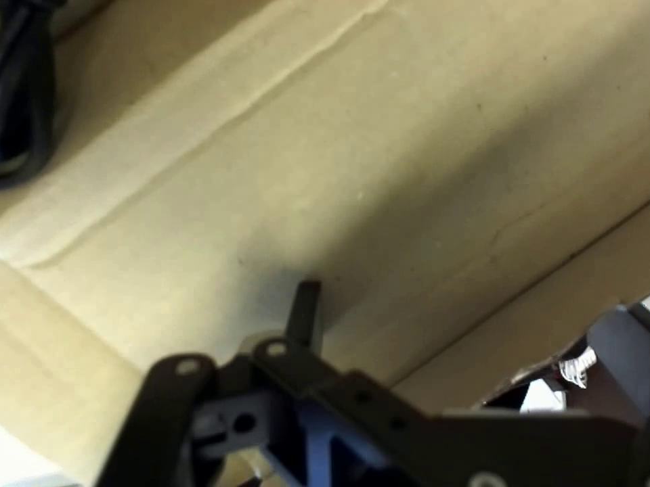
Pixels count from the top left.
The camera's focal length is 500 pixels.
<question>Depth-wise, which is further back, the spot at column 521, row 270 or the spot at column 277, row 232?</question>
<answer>spot at column 521, row 270</answer>
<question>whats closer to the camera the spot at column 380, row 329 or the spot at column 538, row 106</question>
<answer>spot at column 538, row 106</answer>
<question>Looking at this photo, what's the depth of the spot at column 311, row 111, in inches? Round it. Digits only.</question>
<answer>5</answer>
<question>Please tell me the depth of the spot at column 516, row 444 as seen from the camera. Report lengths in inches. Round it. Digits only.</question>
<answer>3</answer>
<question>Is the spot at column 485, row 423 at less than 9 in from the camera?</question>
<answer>yes</answer>
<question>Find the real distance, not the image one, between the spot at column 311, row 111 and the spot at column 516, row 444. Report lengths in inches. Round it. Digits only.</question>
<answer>4</answer>
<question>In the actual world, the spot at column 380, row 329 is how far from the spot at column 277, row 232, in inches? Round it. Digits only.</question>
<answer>2</answer>
